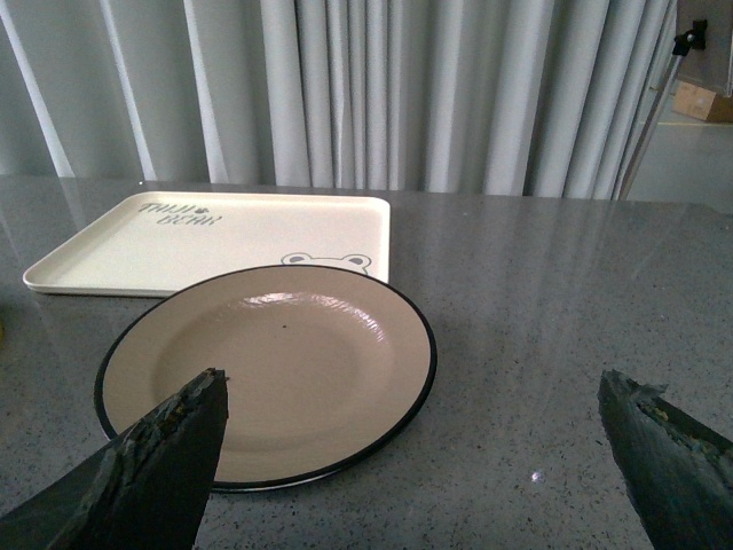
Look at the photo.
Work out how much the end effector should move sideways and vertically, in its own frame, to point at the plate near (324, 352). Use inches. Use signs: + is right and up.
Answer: -1.6, -5.8
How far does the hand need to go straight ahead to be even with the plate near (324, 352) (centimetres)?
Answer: 19.3
